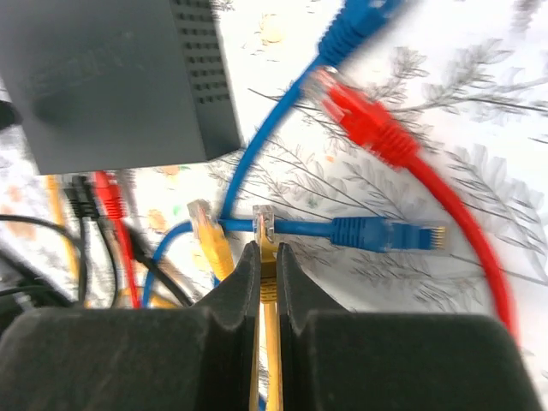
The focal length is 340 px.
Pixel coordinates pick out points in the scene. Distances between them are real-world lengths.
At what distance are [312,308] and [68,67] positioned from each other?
0.526 ft

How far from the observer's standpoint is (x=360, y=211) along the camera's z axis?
13.3cm

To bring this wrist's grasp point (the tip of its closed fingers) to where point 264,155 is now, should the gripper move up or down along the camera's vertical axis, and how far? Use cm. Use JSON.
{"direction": "up", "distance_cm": 4.3}

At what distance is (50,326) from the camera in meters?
0.033

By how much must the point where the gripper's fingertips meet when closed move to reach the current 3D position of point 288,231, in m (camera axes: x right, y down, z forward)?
(0.008, -0.009, 0.001)

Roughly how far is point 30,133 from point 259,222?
6.42 inches

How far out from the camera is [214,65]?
0.449ft

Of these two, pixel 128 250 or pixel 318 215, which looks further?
pixel 128 250

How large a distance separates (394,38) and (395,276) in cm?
8.6

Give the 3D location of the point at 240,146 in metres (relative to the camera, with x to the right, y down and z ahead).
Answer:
(-0.015, -0.028, 0.151)

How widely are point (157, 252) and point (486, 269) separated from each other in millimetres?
182

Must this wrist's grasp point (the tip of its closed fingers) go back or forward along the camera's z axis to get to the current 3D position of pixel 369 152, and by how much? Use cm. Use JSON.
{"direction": "back", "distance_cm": 2.7}

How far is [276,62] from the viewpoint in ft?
0.421

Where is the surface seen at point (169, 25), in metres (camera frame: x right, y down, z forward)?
(-0.037, -0.066, 0.119)

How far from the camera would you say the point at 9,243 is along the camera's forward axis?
0.391 metres

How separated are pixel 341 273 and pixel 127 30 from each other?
13.2cm

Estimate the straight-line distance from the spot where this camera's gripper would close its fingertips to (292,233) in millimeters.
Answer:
13

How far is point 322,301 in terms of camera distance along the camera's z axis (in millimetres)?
85

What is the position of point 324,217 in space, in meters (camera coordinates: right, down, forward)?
(0.021, 0.004, 0.143)

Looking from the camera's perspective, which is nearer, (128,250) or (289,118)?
(289,118)

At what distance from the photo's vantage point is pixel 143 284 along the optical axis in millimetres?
245

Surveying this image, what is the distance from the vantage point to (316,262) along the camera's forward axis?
6.04 inches

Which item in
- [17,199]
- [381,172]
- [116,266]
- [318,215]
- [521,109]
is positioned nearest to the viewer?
[521,109]

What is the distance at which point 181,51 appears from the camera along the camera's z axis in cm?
12.2

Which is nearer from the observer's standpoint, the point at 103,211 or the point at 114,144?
the point at 114,144

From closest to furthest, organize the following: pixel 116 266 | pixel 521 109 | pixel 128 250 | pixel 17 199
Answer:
1. pixel 521 109
2. pixel 128 250
3. pixel 116 266
4. pixel 17 199
